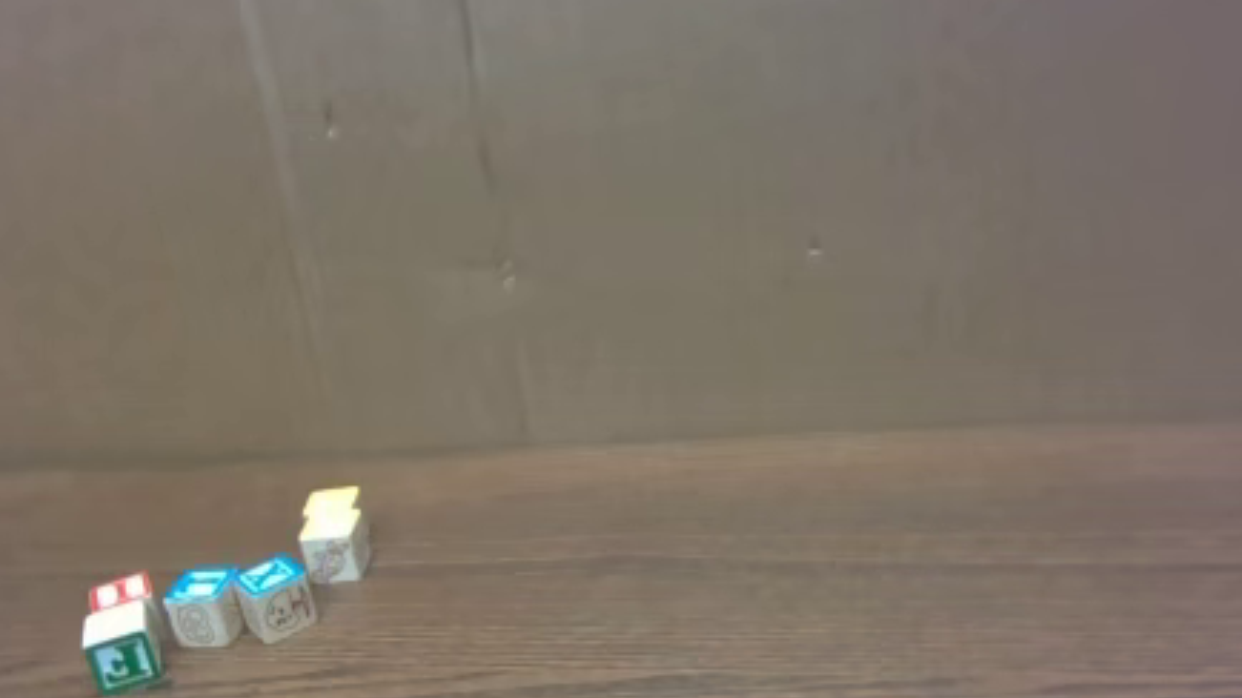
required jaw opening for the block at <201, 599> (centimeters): 4
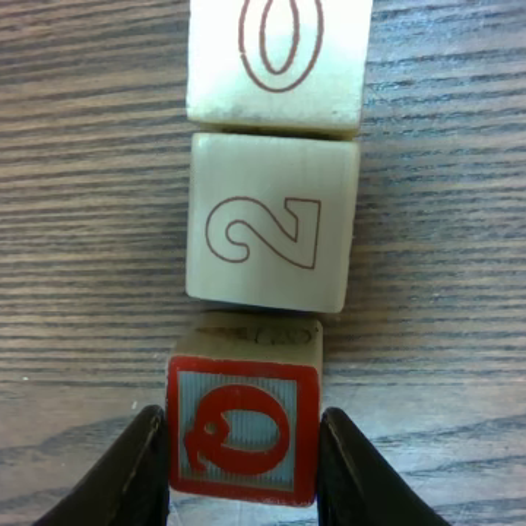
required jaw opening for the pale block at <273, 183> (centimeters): 3
